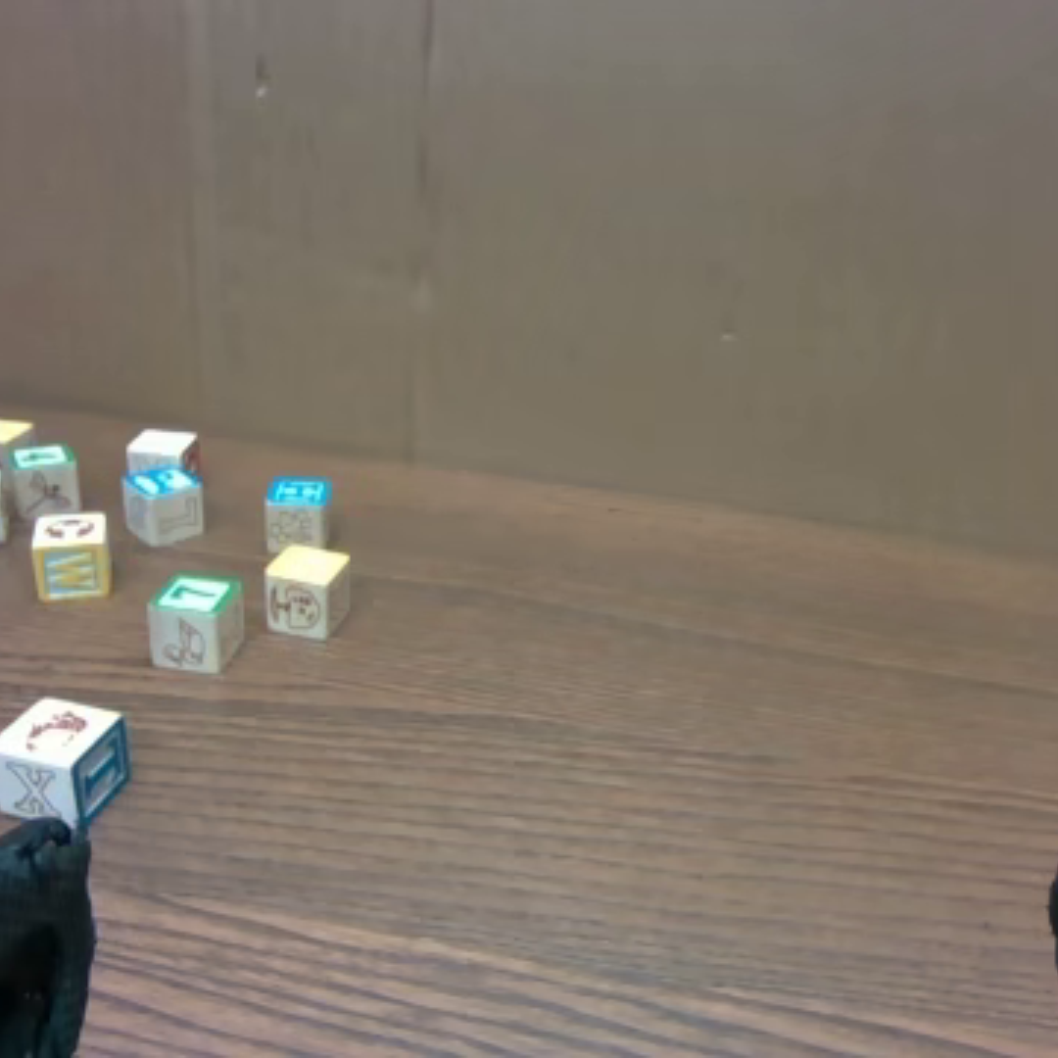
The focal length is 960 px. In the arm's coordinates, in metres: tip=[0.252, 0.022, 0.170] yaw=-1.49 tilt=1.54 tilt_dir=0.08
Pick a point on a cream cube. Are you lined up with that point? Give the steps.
Cream cube: at (304, 583)
Going straight down, the gripper lands: below the picture
Error right in the picture: about -0.120 m
Error up in the picture: about 0.305 m
Picture right, in the arm's axes = (cos(yaw), sin(yaw)) = (cos(-1.49), sin(-1.49)) = (0.081, -0.997)
Picture up, in the arm's axes = (-sin(yaw), cos(yaw)) = (0.997, 0.081)
Move = error right * picture right + error up * picture up = -0.120 * (0.081, -0.997) + 0.305 * (0.997, 0.081) = (0.294, 0.144) m
Goal = tip + move = (0.252, 0.022) + (0.294, 0.144) = (0.546, 0.166) m
Distance to move = sqrt(0.294^2 + 0.144^2) = 0.327 m
Lined up (within 0.02 m)? 0.327 >= 0.02, so no
